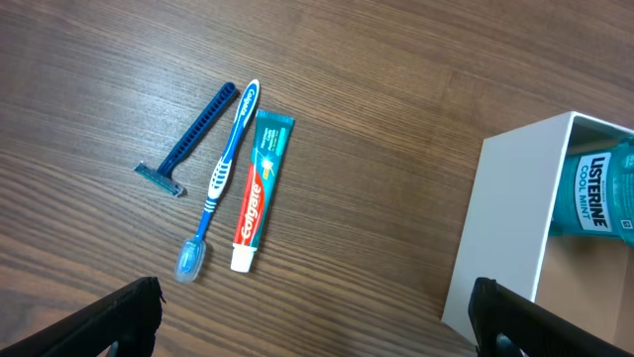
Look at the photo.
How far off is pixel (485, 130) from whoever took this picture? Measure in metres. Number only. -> 0.325
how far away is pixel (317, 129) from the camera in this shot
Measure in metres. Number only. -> 0.306
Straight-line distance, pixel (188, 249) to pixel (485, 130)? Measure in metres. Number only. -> 0.305
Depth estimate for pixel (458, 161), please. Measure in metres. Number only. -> 0.319
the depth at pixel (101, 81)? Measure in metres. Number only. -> 0.289
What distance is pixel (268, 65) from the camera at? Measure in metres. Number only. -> 0.307
